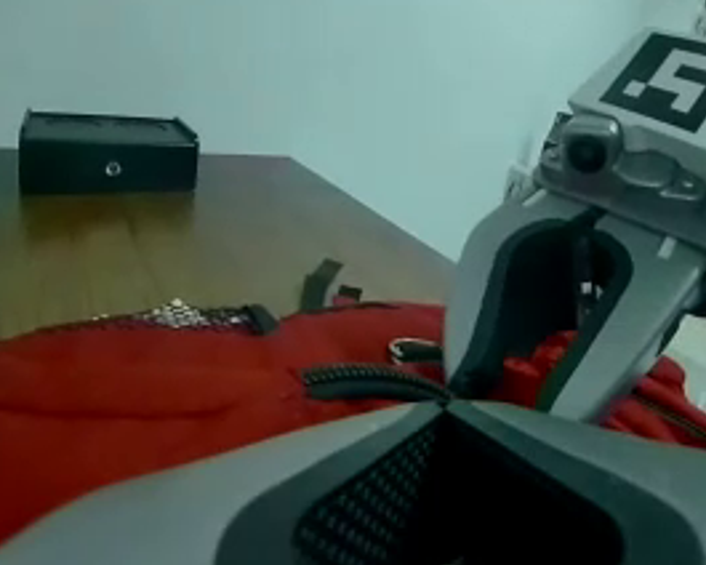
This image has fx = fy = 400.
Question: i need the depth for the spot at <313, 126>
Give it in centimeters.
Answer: The spot at <313, 126> sits about 86.5cm away.

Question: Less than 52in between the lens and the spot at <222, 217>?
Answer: yes

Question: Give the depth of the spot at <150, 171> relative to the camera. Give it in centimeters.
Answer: 53.7cm or so.

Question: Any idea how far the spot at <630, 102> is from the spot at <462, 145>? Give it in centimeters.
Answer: Best guess: 112.5cm.

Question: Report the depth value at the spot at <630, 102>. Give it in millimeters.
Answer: Estimated at 139mm.

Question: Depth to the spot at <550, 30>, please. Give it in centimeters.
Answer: Its depth is about 114.2cm.

